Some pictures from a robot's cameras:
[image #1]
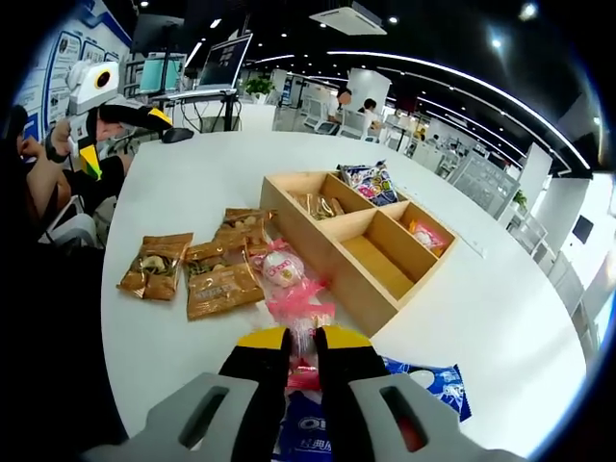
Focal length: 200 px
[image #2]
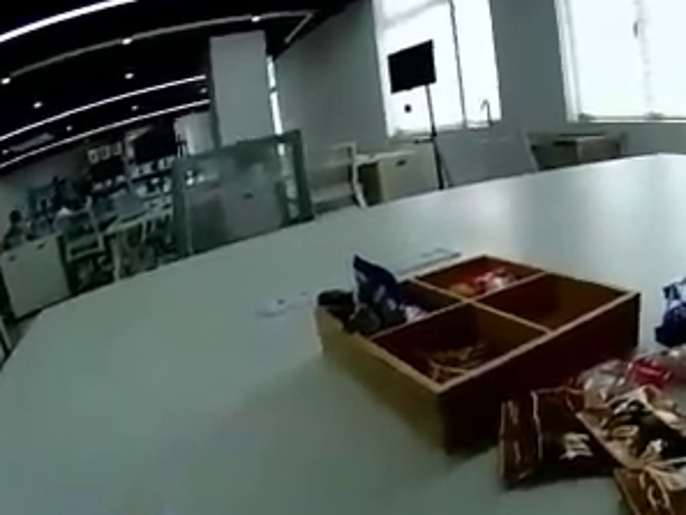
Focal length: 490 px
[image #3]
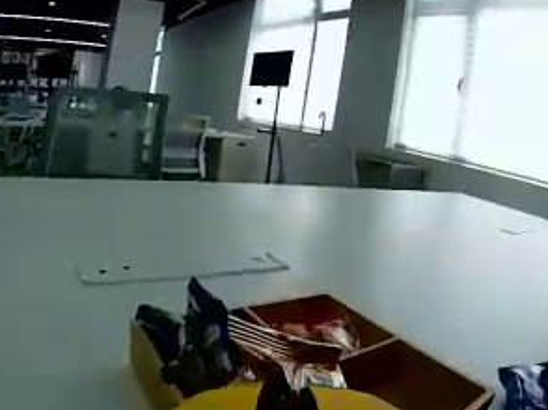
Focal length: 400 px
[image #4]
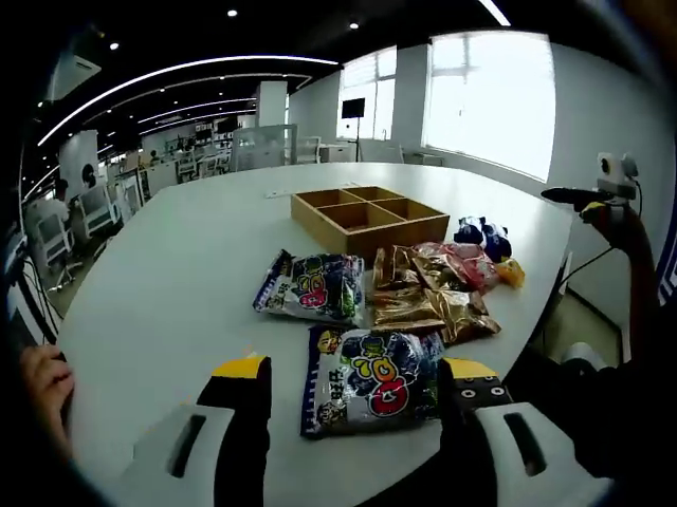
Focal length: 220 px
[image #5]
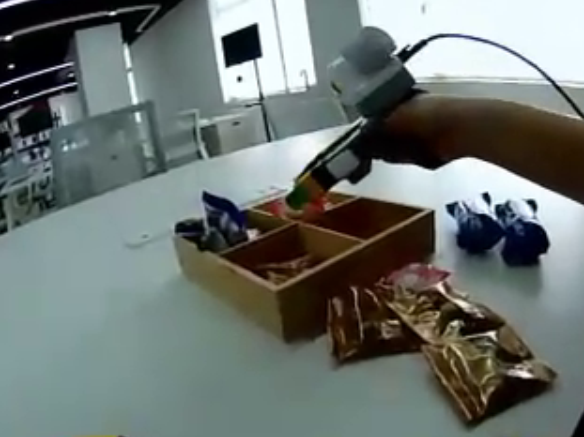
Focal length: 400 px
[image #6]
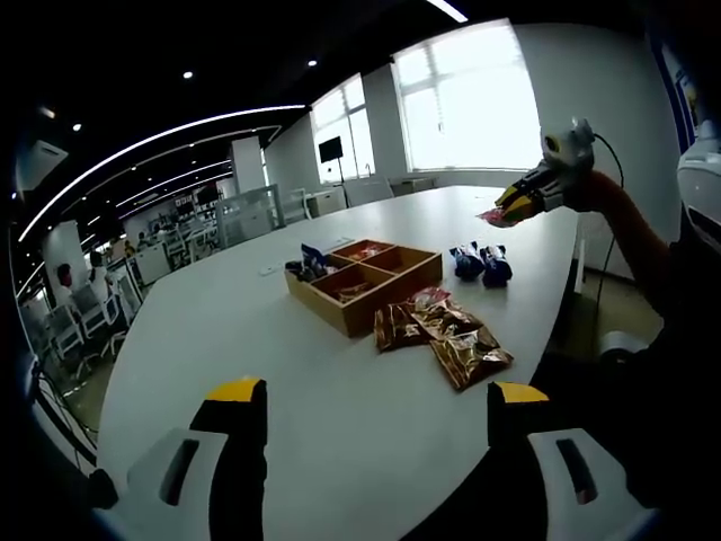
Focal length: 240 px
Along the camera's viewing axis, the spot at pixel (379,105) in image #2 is 4743 mm out.
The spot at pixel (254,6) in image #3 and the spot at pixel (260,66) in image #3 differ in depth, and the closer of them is the spot at pixel (260,66) in image #3.
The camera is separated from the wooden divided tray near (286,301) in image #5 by 285 mm.
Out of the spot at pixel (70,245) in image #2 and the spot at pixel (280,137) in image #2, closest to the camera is the spot at pixel (280,137) in image #2.
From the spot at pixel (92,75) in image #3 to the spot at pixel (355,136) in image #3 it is 4413 mm.
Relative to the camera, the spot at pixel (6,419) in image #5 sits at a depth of 228 mm.
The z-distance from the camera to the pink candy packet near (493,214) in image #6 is 291 mm.
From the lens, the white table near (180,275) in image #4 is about 229 mm away.
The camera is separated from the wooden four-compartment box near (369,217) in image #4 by 365 mm.
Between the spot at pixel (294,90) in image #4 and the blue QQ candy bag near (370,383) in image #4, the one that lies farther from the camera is the spot at pixel (294,90) in image #4.
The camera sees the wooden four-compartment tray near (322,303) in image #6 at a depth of 321 mm.
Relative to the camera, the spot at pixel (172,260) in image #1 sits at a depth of 151 mm.
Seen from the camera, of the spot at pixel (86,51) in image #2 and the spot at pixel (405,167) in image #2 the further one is the spot at pixel (86,51) in image #2.
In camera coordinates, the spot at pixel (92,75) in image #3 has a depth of 5408 mm.
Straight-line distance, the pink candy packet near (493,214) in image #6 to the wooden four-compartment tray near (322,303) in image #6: 269 mm.
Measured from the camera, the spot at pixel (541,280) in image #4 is 265 mm away.
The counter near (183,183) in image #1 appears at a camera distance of 278 mm.
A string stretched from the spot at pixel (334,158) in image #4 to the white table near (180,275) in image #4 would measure 3429 mm.
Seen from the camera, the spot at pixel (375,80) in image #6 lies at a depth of 2523 mm.
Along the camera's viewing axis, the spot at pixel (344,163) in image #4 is 1177 mm out.
